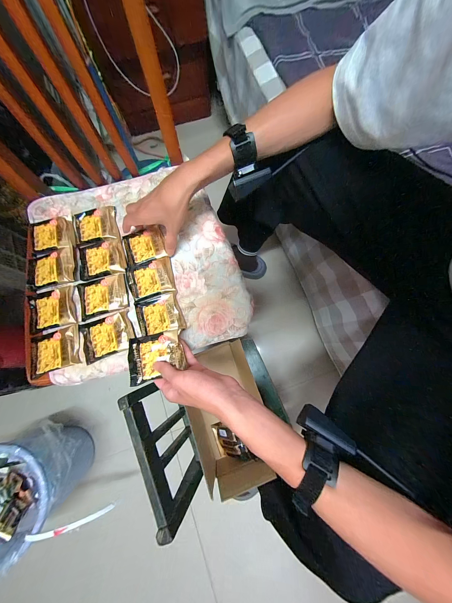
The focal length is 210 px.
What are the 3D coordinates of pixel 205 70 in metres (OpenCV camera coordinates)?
(-0.084, -0.970, 0.870)

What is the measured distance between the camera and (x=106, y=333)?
38.3 cm

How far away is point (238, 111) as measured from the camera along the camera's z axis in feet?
2.610

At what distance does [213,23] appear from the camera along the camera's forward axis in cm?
73.5

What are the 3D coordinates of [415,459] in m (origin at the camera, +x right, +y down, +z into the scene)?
(0.277, 0.231, 0.303)

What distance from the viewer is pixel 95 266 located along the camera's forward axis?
16.46 inches

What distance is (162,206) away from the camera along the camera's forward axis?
33.2 centimetres

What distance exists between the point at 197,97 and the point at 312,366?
134.7 centimetres

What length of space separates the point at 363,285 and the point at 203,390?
438 millimetres

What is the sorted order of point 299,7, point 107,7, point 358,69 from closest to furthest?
point 358,69 < point 299,7 < point 107,7

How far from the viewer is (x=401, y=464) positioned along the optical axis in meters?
0.303

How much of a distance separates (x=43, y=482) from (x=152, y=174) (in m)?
0.787

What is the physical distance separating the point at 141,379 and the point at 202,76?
4.051 feet

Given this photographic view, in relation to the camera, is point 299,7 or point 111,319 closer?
point 111,319

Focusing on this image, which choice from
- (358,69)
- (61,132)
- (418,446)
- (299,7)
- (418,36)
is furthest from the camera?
(299,7)

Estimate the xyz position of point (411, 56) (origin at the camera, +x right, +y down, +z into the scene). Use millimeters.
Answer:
(182, -239, 203)

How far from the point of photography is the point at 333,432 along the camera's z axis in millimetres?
275

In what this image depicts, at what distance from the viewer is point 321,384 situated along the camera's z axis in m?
0.798

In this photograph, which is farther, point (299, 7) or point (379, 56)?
point (299, 7)

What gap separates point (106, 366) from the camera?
1.250ft

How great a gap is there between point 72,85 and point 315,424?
2.105ft

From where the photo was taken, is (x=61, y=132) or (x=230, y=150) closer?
(x=230, y=150)

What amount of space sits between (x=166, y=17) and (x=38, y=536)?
1593mm
